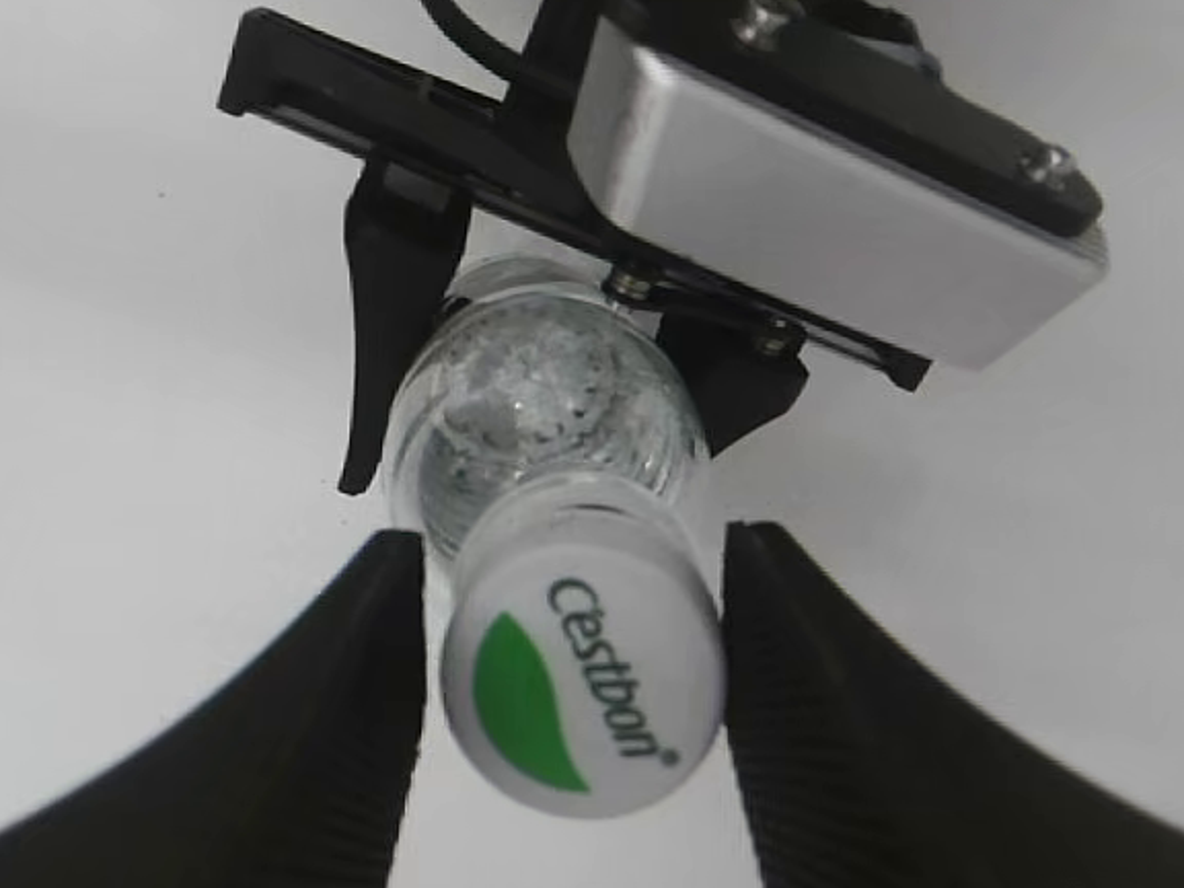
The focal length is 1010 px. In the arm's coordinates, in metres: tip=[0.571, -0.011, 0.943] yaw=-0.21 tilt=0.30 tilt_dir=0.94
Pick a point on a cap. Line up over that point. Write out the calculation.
Cap: at (580, 693)
Going straight down, the gripper lands at: (579, 603)
Offset right in the picture ≈ -0.002 m
Offset up in the picture ≈ -0.005 m
Picture right, in the arm's axes = (cos(yaw), sin(yaw)) = (cos(-0.21), sin(-0.21)) = (0.978, -0.208)
Picture up, in the arm's axes = (-sin(yaw), cos(yaw)) = (0.208, 0.978)
Move = offset right × picture right + offset up × picture up = -0.002 × (0.978, -0.208) + (-0.005) × (0.208, 0.978) = (-0.003, -0.004) m
New position = tip + move = (0.571, -0.011) + (-0.003, -0.004) = (0.568, -0.015) m
Length of the move = √((-0.003)² + (-0.004)²) = 0.005 m
Lined up already (within 0.02 m)? 0.005 < 0.02, so yes
